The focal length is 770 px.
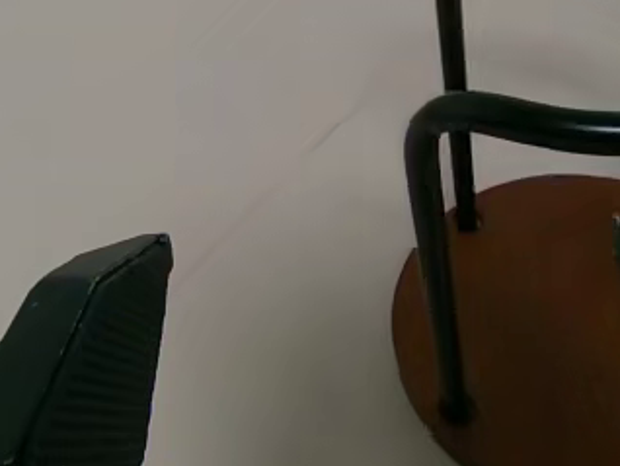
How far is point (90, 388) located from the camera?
74 mm

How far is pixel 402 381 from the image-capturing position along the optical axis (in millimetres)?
211

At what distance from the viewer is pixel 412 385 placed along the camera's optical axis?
20.9 centimetres

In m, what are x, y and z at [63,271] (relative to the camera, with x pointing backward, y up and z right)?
(-0.085, -0.004, -0.027)

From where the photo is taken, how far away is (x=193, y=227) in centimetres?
27.5

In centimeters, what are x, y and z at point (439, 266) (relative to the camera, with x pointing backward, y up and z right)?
(-15.6, -0.6, 2.6)

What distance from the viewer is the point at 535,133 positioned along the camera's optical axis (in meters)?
0.112

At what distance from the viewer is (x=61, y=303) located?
77 millimetres

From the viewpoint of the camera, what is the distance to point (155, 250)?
9.7 centimetres

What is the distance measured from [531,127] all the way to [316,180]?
0.556ft

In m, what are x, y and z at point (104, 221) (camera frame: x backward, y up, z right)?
(-0.285, 0.005, -0.076)

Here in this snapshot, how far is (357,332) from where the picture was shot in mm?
230

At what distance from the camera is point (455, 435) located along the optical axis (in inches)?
7.81
